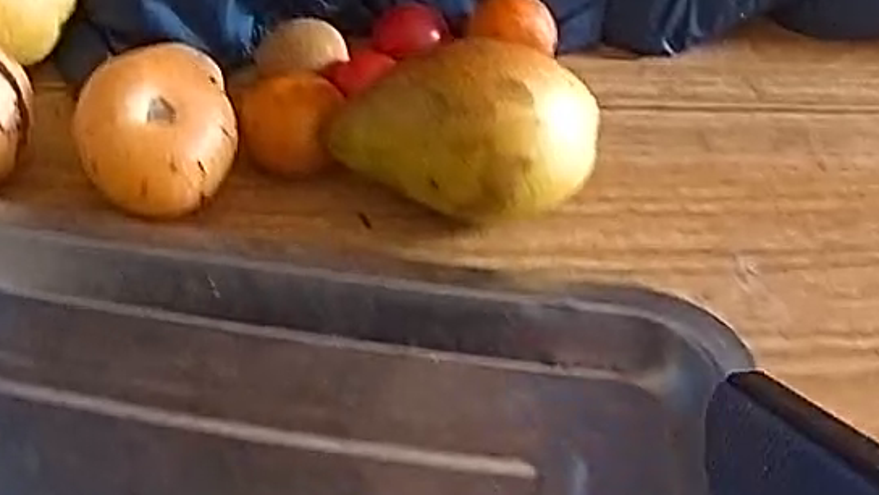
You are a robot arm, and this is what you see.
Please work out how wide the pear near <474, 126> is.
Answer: 65 millimeters
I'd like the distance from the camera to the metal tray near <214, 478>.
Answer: 286 millimeters
